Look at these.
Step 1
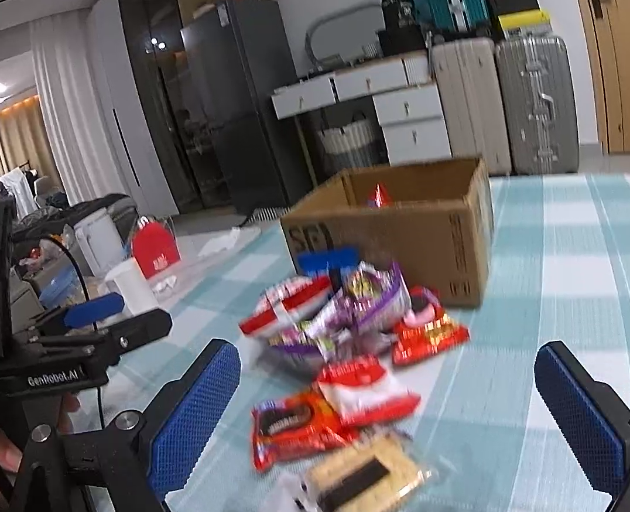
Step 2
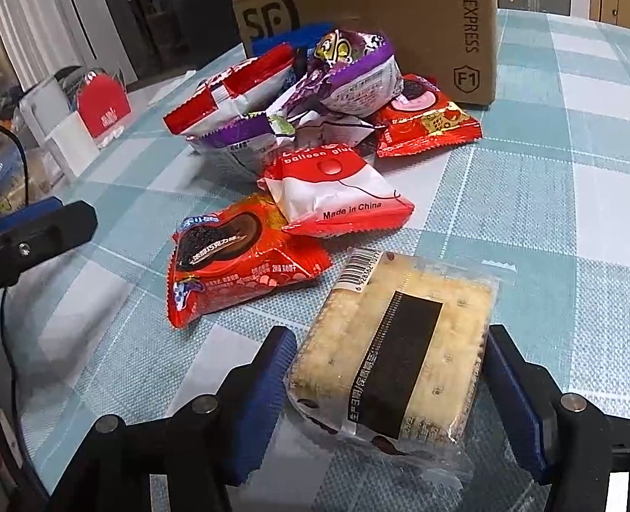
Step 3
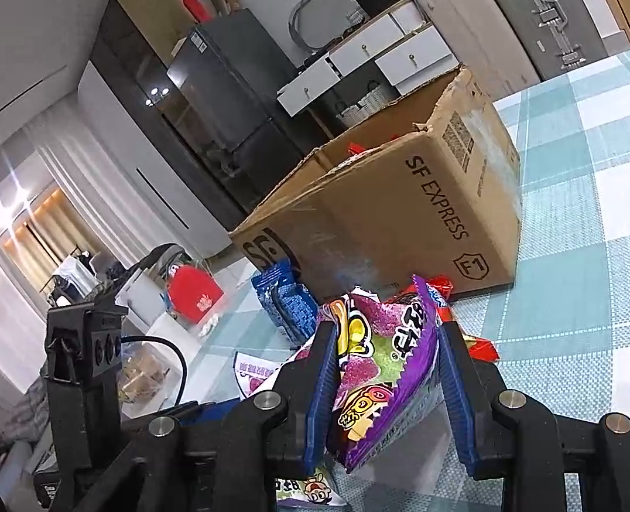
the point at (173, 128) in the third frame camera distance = 2.91 metres
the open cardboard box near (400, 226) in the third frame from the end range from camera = 0.33 metres
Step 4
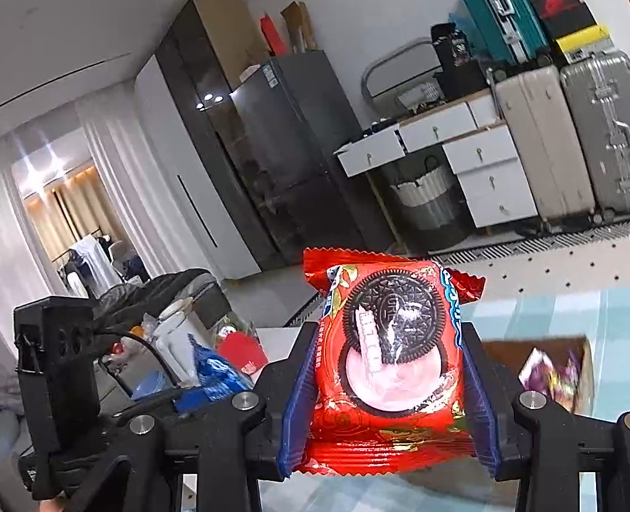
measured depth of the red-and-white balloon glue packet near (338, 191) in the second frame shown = 0.16 metres
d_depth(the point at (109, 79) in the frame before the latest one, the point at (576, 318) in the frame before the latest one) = 2.70 metres
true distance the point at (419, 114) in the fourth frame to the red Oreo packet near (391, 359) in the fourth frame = 2.02 metres
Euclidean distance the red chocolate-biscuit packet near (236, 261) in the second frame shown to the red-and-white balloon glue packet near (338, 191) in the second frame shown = 0.06 metres
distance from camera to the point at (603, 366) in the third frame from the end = 0.10 metres
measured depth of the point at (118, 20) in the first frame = 2.65 metres
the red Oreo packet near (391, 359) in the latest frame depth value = 0.09 metres
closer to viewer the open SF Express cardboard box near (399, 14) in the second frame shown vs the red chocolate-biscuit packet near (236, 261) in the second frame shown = the red chocolate-biscuit packet
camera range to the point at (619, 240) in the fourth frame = 1.23 metres
